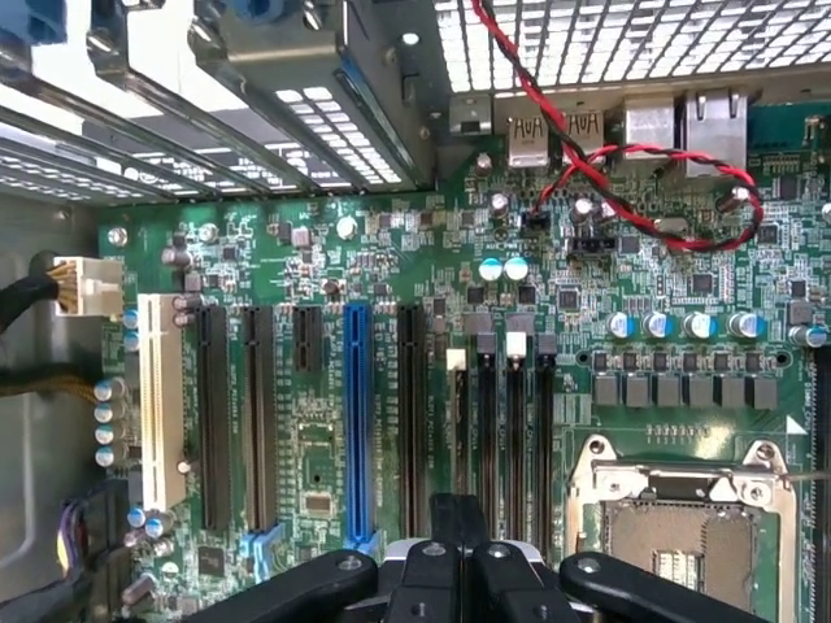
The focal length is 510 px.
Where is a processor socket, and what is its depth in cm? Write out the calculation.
Position in the image: (679, 519)
Opposite edges: (567, 525), (796, 532)
Size in the image = sqrt((796 - 567)**2 + (532 - 525)**2) = 229 px
Real size ~ 7.8 cm
Distance = focal length * real size / size in the image = 510 * 7.8 / 229 = 17.4 cm
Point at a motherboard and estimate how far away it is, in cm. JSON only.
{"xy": [325, 362], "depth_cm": 20.4}
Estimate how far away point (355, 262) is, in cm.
20.1
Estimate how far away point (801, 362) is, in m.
0.176
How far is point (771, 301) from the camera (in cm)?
17.7
